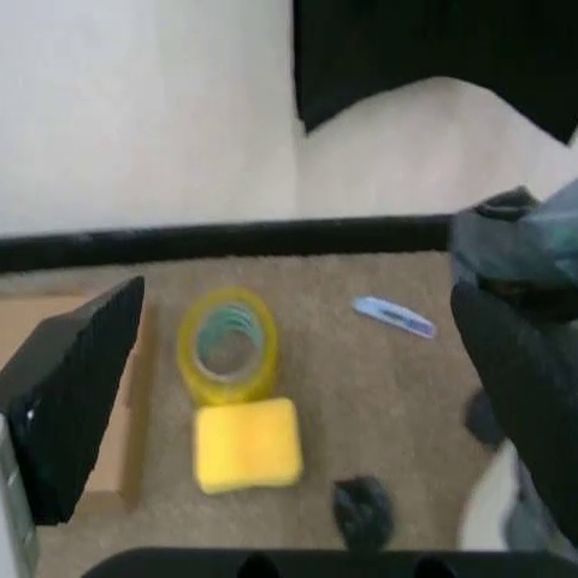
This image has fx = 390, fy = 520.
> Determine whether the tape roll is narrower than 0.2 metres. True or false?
True.
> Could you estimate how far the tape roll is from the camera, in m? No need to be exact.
0.50 metres.
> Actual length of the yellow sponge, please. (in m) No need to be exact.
0.11 metres.
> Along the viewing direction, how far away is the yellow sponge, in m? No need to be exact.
0.43 metres.
